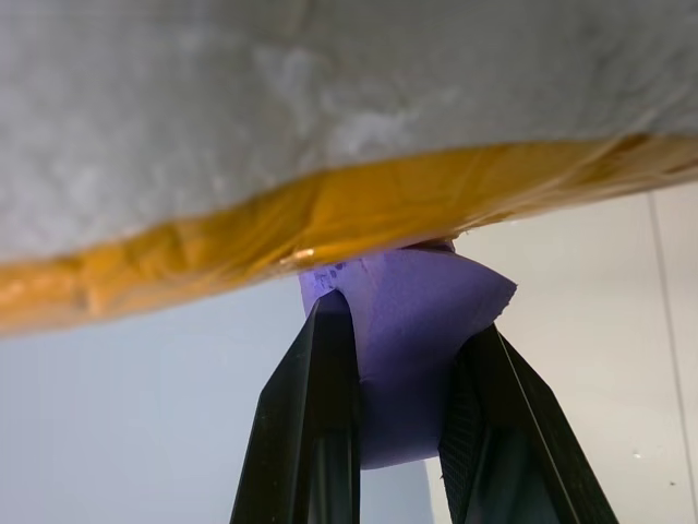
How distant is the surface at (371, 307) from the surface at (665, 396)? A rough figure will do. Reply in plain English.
Roughly 0.31 m in a straight line.
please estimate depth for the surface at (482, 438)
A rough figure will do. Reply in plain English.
0.06 m from the camera.
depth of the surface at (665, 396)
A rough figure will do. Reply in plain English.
Roughly 0.29 m.
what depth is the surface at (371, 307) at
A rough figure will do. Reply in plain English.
0.07 m or so.
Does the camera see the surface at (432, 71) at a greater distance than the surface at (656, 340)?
no
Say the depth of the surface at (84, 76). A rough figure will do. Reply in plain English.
Estimated at 0.05 m.
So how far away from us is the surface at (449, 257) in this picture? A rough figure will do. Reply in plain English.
About 0.07 m from the camera.
